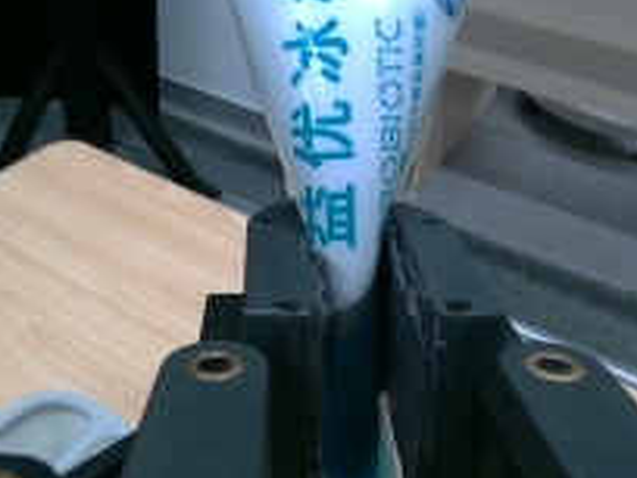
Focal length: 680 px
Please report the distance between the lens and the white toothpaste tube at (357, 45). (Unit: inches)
Approximately 3.3 in.

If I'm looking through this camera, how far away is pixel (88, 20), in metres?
Its depth is about 1.388 m.

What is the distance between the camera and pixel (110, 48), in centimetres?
Somewhere near 153.3 cm.

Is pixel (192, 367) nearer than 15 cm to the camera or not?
Yes

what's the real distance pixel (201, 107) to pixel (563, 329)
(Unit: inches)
Approximately 39.9 in.

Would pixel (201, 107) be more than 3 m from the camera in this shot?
No

